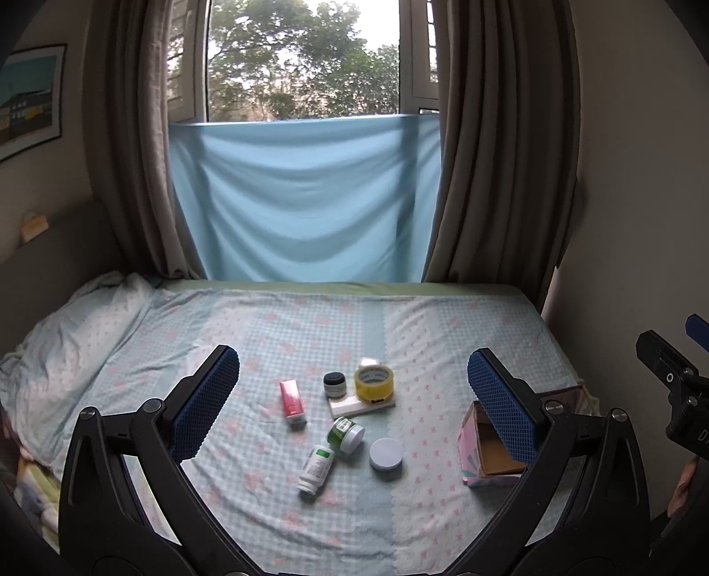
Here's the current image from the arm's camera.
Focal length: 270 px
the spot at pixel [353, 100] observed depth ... 95 cm
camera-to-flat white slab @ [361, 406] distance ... 58 cm
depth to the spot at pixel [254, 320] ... 85 cm
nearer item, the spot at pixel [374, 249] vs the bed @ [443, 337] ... the bed @ [443, 337]
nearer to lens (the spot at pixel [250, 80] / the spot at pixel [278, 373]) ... the spot at pixel [278, 373]
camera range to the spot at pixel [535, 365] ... 64 cm
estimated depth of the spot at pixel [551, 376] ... 59 cm
